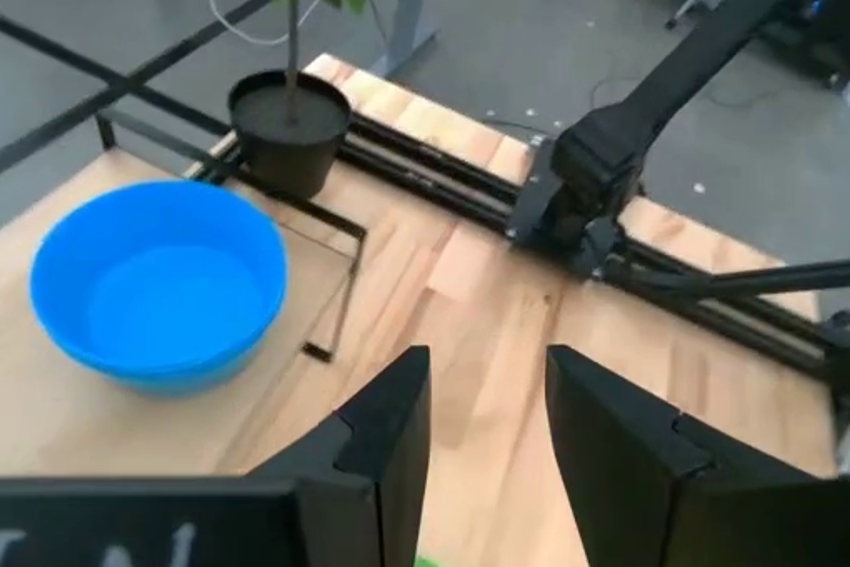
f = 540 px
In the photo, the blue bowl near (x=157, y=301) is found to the left of the gripper.
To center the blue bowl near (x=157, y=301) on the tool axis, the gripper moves 18 cm left and 6 cm down.
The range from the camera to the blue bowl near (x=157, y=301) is 31 cm.
